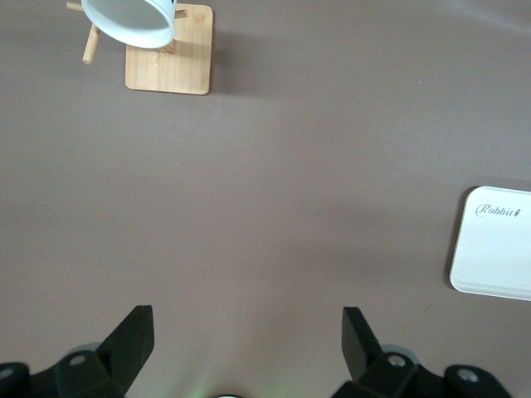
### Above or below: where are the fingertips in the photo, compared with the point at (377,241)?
In the photo, the fingertips are below the point at (377,241).

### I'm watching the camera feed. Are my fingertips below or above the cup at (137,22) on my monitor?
In the shot, the fingertips are below the cup at (137,22).

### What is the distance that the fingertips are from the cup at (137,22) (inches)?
About 15.2 inches straight-line.

